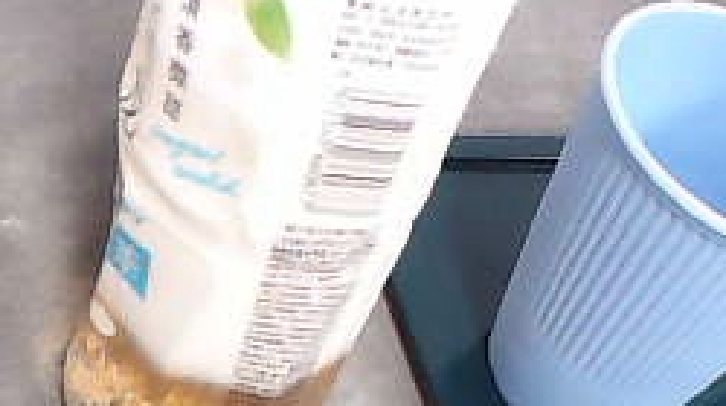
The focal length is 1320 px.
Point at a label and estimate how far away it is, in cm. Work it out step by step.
Position in the image: (297, 79)
Endpoints: (131, 55), (450, 135)
Apparent span = √((450 - 131)² + (135 - 55)²) = 329 px
Real span ≈ 6.0 cm
Distance = focal length · real span / apparent span = 1320 · 6.0 / 329 = 24.1 cm
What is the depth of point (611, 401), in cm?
36.1
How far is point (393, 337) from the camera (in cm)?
38.6
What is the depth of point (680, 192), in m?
0.29
